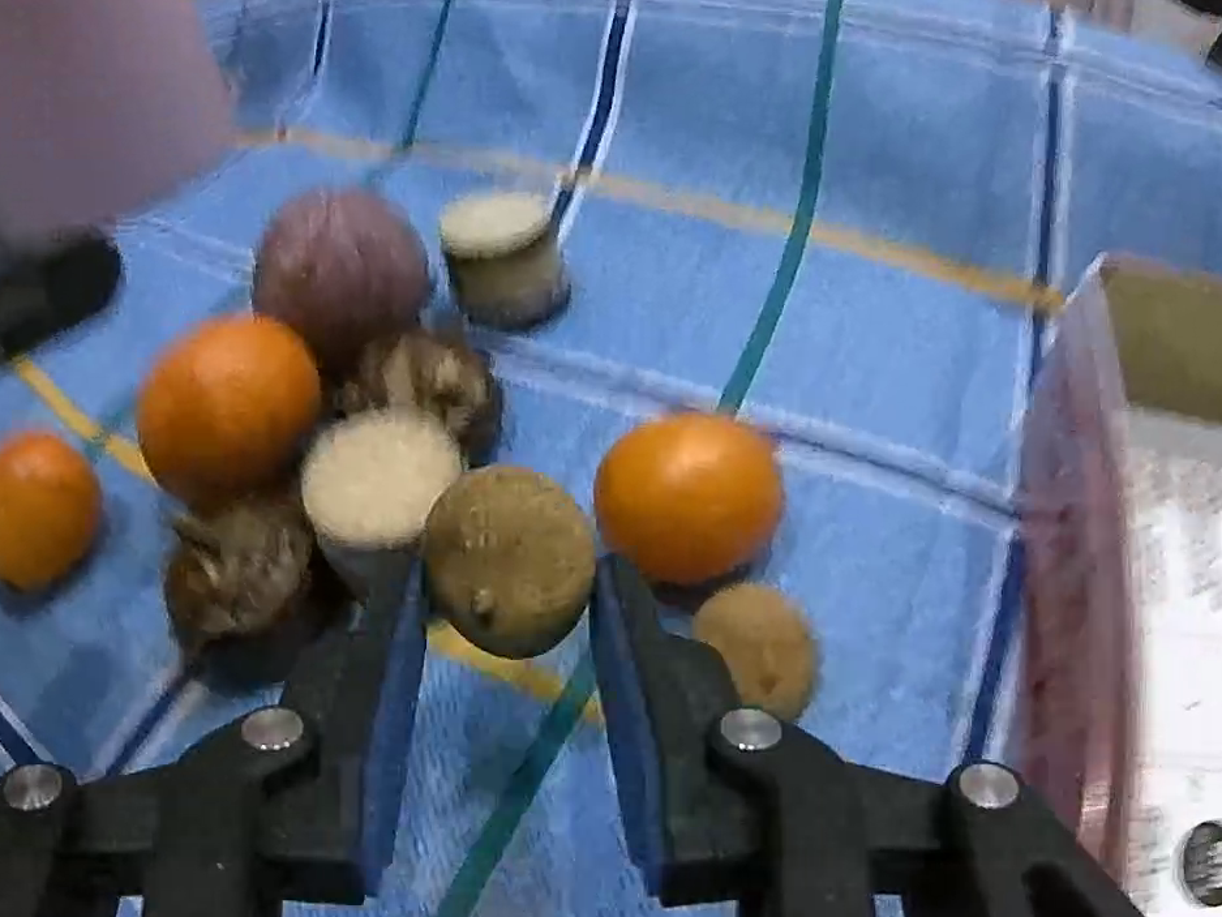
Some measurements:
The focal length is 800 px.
To make 'the rough brown round fruit at (x=511, y=560) is ___ the camera than the purple round fruit at (x=341, y=266)' false, which would you put in the blank, closer to or farther from? Answer in JSON. Answer: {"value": "farther from"}
Leaving out the nearer of the purple round fruit at (x=341, y=266) and the rough brown round fruit at (x=511, y=560) to the camera, is the purple round fruit at (x=341, y=266) the one left? Answer in JSON. Answer: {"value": "yes"}
Which way should the camera pan to push the purple round fruit at (x=341, y=266) out of the frame as quickly as possible: right or left? Answer in JSON. Answer: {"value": "right"}
